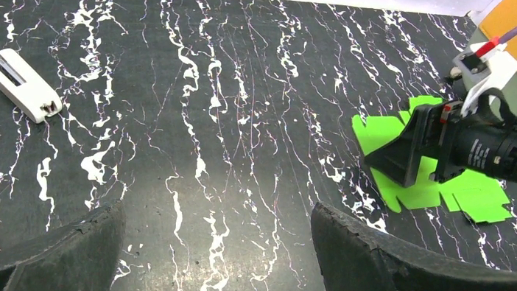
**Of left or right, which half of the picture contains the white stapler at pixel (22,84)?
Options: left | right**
left

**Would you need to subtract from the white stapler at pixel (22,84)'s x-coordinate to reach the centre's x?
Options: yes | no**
no

